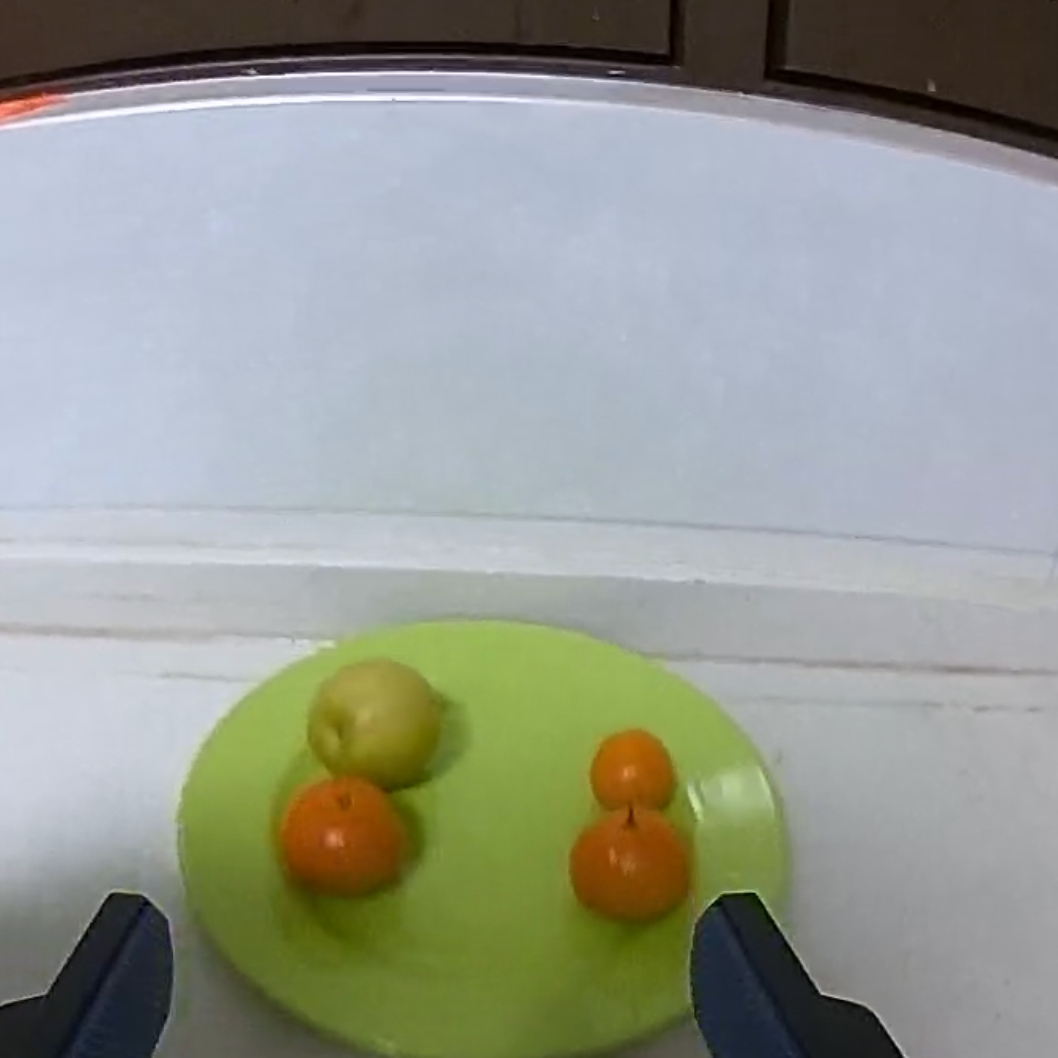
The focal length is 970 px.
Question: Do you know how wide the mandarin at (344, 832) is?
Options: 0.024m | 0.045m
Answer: 0.045m

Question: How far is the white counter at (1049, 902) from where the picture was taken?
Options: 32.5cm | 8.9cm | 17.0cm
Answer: 32.5cm

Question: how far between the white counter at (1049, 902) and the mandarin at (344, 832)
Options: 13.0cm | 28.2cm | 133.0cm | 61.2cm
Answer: 28.2cm

